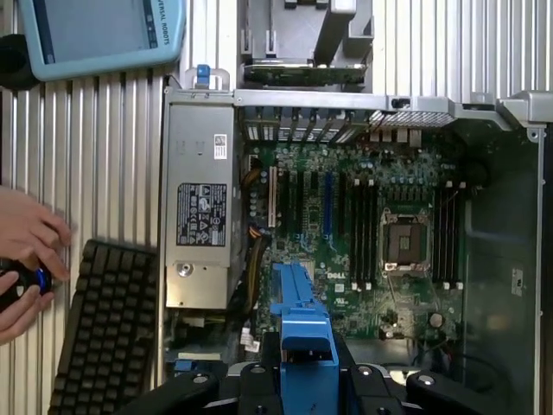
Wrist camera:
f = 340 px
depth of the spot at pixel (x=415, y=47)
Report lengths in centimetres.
52.0 centimetres.

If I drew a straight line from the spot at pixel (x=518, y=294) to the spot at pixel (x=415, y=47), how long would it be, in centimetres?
37.9 centimetres.

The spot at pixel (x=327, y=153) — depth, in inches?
19.6 inches.

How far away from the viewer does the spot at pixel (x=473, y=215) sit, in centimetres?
49.1 centimetres.

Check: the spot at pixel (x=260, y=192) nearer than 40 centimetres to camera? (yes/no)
No.

